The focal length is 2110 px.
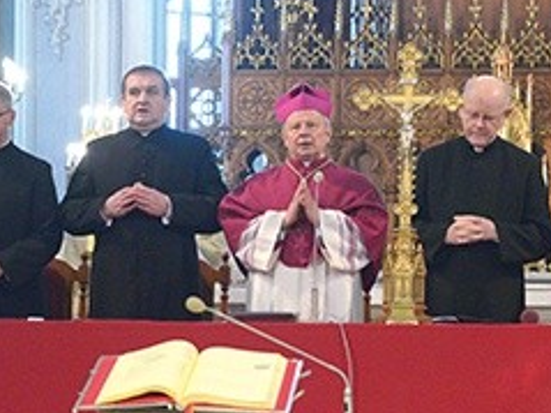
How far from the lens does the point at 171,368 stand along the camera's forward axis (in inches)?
213

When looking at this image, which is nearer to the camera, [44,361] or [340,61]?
[44,361]

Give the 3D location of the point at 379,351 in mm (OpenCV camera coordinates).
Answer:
(383, 536, 7792)

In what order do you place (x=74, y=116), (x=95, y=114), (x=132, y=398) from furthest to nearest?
(x=74, y=116) → (x=95, y=114) → (x=132, y=398)

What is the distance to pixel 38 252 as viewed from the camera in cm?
892

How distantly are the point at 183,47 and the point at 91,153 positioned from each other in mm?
11581

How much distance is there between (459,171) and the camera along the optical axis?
899 cm

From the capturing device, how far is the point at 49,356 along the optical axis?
7.93 meters

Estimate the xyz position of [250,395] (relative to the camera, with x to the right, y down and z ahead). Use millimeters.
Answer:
(-64, 477, 5320)

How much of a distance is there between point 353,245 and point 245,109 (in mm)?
11284

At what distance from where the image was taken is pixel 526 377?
779cm

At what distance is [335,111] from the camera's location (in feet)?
64.3

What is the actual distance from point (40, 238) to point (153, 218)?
493 mm

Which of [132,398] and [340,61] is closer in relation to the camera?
[132,398]

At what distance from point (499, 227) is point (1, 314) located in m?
2.15

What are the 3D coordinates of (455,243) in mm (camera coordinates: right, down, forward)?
(739, 152, 8709)

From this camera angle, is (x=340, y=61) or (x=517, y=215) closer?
(x=517, y=215)

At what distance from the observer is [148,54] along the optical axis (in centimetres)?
2249

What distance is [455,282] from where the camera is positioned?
29.1 feet

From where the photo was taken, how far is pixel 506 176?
352 inches

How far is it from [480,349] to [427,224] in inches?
44.9

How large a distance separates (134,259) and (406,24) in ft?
38.5

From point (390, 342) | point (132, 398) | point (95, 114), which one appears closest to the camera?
point (132, 398)
